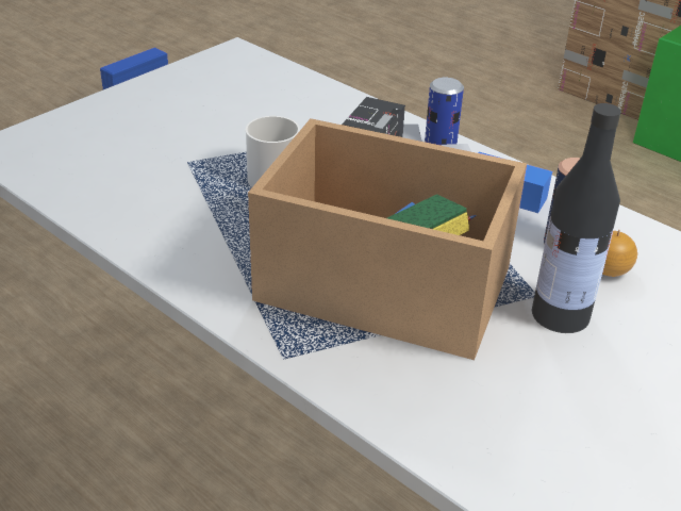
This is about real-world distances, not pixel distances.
The point at (399, 282) lies at a distance from the point at (612, 130) of about 12 inches.
As for the bottle at (579, 231) and the can at (444, 111), the farther away is the can.
In the comparison between the point at (1, 216) and the point at (479, 413), the closer to the camera is the point at (479, 413).
Straight-line distance, the can at (444, 111) to the bottle at (579, 231): 17 inches.
From the lens, the point at (163, 350) is about 83 inches away.
From the lens, the point at (514, 437) is about 41 inches away.
The point at (612, 130) sits 40 inches from the camera.
In camera coordinates, the point at (411, 132) has a depth of 60 inches.
